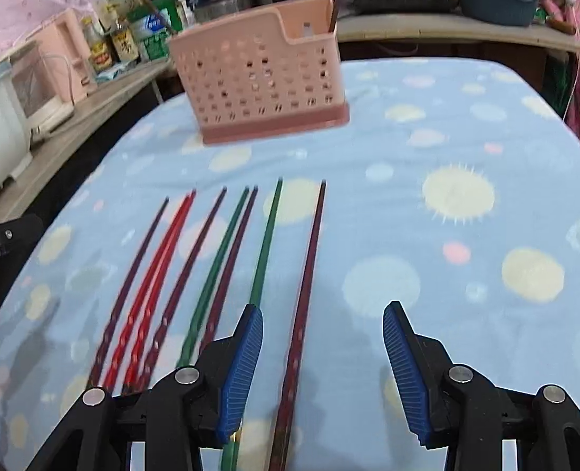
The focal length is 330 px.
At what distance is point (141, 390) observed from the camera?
0.602ft

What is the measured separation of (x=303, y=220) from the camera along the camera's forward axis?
257 millimetres

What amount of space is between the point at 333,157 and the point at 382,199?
0.08 metres

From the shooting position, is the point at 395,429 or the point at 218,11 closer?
the point at 395,429

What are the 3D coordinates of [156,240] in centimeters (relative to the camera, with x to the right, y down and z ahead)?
(-12.5, 0.5, 28.8)

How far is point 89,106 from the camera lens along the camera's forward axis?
55.5 centimetres

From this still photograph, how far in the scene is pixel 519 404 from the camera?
6.1 cm

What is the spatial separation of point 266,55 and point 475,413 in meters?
0.34

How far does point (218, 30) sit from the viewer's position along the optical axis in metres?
0.28

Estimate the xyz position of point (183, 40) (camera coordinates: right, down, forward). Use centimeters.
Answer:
(-12.1, -20.9, 29.7)

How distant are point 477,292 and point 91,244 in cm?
36.6

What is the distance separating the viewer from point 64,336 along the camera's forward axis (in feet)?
0.77

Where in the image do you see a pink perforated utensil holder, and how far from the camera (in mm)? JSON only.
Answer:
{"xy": [263, 81], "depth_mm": 322}

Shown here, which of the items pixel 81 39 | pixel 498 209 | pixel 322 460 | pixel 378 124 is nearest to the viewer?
pixel 322 460

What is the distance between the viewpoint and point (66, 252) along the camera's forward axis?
32.0 cm

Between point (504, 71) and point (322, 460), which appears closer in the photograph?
point (322, 460)

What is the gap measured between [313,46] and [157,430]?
333mm

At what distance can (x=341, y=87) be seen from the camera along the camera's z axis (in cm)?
32.9
